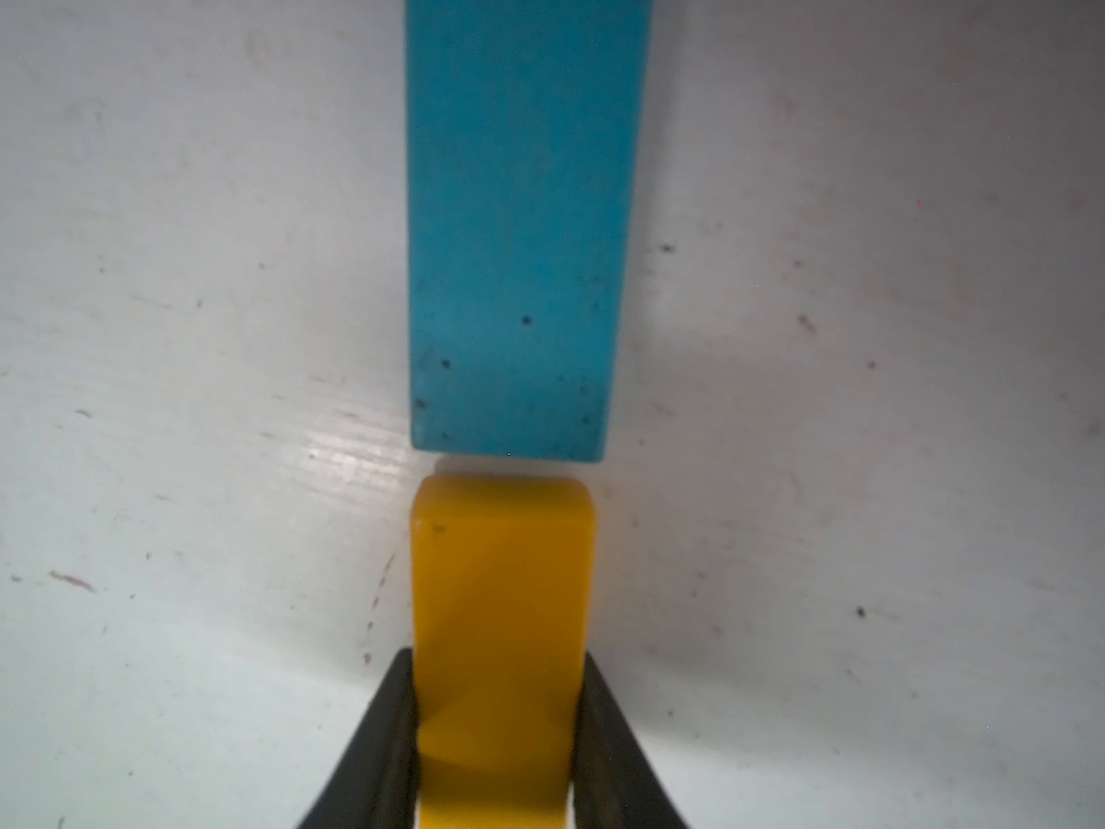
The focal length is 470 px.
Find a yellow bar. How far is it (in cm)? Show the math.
Pixel: (503, 533)
Endpoints: (414, 651), (583, 651)
Span in the image = 583 − 414 = 169 px
Physical span ≈ 2.8 cm
Distance = focal length × physical span ÷ span in the image = 470 × 2.8 ÷ 169 = 7.8 cm
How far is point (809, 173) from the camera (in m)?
0.07
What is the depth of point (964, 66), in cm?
6.3
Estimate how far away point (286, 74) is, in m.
0.07
